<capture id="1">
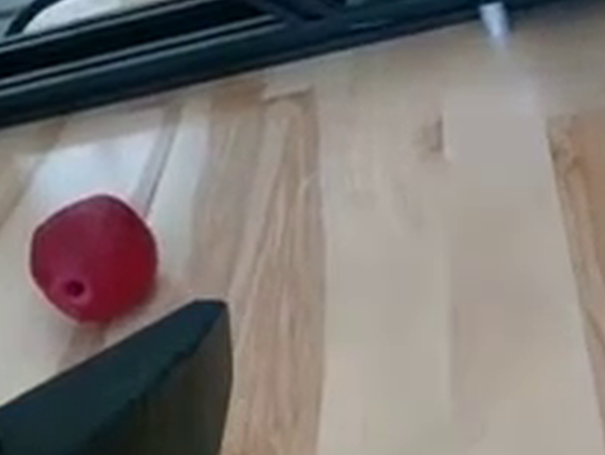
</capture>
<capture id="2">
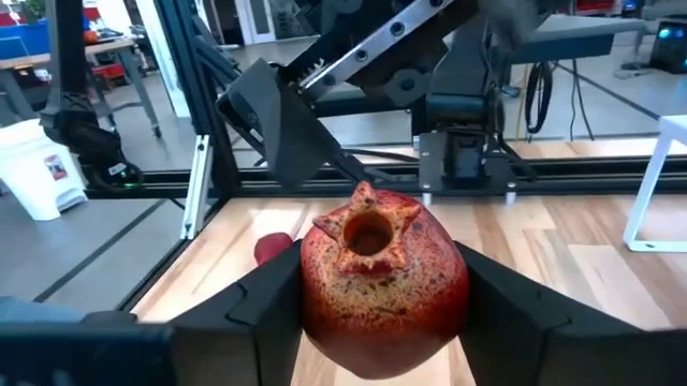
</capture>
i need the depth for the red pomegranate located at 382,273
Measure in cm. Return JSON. {"result_cm": 7.8}
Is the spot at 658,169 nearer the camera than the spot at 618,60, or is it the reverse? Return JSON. {"result": "spot at 658,169"}
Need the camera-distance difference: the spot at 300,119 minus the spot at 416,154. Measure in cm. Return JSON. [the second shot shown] {"result_cm": -43.3}
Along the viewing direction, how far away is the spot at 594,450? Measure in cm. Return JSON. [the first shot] {"result_cm": 26.5}
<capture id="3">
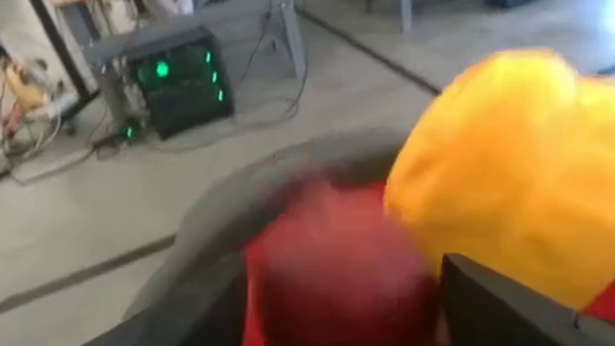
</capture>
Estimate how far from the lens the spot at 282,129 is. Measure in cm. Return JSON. {"result_cm": 264.1}
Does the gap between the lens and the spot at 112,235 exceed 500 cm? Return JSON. {"result": false}
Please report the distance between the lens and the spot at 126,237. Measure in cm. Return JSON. {"result_cm": 207.4}
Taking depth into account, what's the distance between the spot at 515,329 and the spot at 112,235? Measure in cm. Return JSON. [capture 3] {"result_cm": 226.0}
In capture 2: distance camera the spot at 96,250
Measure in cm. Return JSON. {"result_cm": 191.8}
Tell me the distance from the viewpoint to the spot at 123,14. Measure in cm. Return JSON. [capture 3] {"result_cm": 305.4}
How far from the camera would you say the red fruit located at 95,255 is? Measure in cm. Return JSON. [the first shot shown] {"result_cm": 36.2}
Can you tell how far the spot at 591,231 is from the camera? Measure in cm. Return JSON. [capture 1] {"result_cm": 33.0}
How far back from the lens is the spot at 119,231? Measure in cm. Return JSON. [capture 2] {"result_cm": 206.6}
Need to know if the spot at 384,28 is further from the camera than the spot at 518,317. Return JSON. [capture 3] {"result": true}
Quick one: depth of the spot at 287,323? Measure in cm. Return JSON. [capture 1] {"result_cm": 34.7}
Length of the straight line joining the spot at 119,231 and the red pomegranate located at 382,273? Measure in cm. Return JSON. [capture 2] {"result_cm": 241.2}
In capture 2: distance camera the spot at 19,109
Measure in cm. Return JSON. {"result_cm": 244.0}
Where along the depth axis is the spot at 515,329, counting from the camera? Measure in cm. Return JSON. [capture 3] {"result_cm": 7.4}
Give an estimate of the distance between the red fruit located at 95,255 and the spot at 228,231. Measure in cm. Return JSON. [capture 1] {"result_cm": 5.9}
